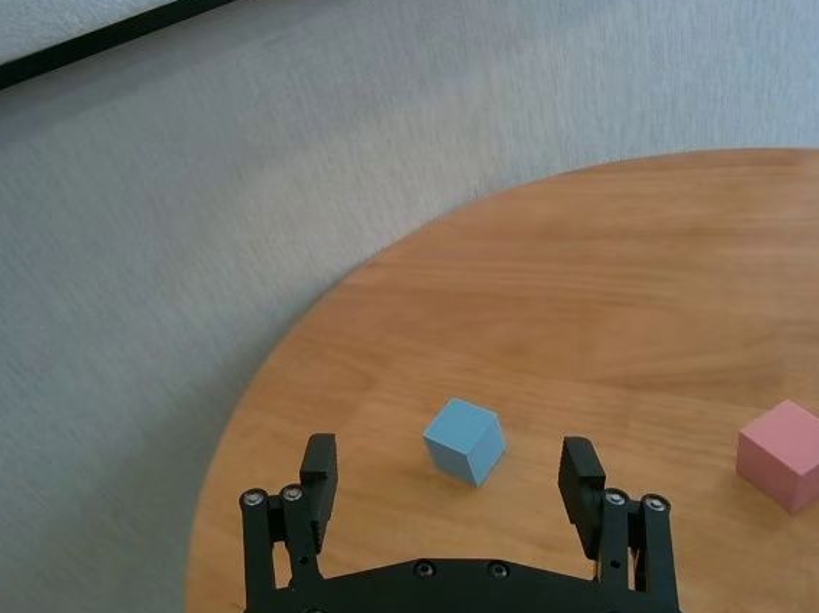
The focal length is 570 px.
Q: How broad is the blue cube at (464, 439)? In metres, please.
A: 0.04 m
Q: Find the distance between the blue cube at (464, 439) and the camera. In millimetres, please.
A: 297 mm
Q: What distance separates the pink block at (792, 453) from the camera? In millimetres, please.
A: 239 mm
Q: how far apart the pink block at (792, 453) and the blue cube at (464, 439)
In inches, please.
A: 6 in
